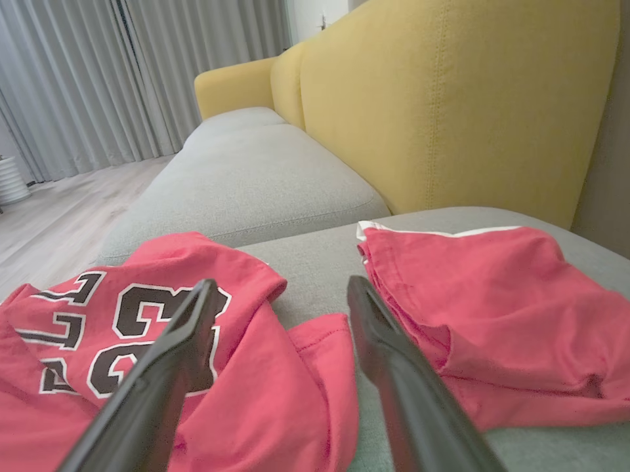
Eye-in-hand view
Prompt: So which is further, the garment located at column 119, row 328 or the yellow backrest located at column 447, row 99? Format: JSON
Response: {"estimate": "yellow backrest"}

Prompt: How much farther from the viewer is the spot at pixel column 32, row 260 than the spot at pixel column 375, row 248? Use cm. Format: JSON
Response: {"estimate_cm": 113}

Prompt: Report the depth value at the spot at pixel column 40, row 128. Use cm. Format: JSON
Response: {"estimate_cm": 302}

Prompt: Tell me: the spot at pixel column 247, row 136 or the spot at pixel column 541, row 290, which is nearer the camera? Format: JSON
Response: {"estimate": "spot at pixel column 541, row 290"}

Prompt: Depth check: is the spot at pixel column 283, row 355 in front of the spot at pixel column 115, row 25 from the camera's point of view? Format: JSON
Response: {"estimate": true}

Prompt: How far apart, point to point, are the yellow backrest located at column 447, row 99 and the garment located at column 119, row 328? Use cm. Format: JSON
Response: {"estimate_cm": 50}

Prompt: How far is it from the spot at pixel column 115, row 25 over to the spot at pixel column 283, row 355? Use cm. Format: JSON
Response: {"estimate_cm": 382}

